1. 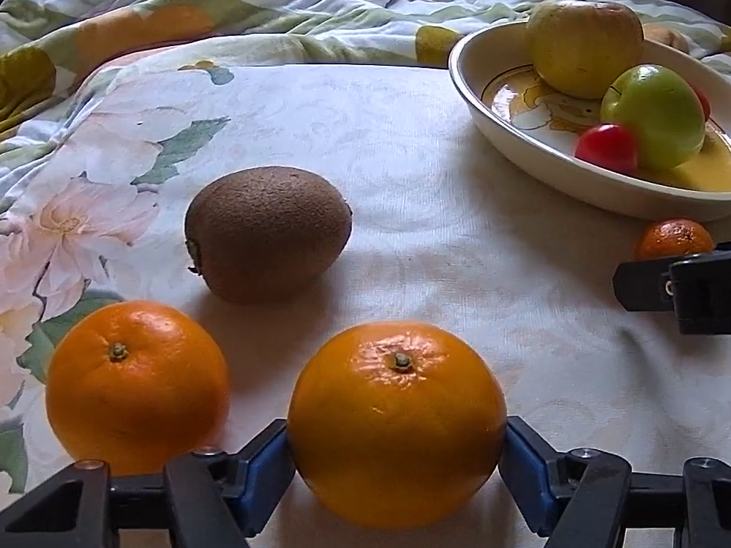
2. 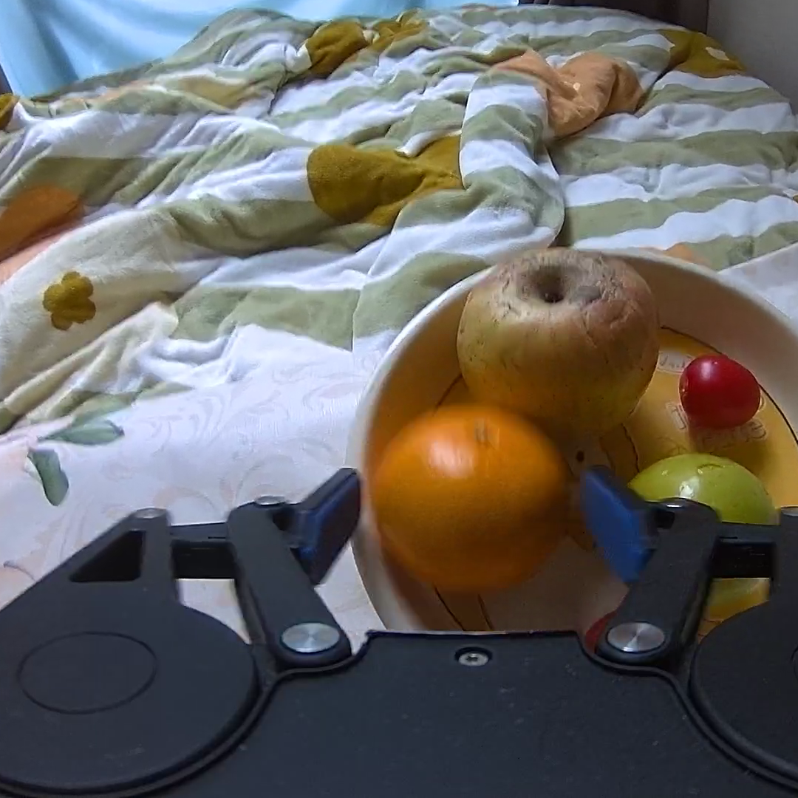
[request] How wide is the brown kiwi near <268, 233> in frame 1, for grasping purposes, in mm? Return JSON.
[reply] {"estimate_mm": 62}
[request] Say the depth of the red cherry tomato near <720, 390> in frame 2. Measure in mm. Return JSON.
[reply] {"estimate_mm": 198}
